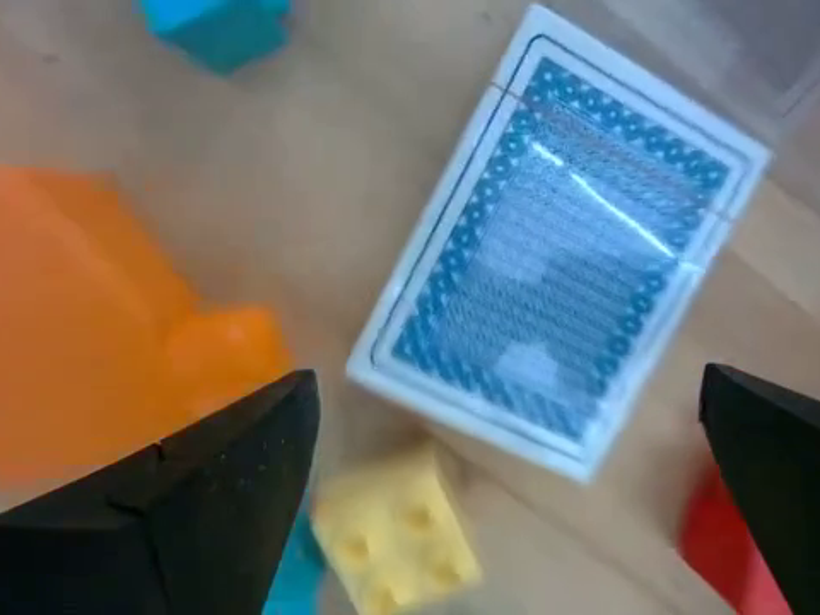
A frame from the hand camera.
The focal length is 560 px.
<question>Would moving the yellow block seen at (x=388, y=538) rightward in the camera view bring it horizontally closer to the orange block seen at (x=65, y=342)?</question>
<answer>no</answer>
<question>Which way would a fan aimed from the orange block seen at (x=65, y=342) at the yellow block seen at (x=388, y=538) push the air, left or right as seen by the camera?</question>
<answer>right</answer>
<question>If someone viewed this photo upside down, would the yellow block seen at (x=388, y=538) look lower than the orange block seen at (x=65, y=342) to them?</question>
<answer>no</answer>
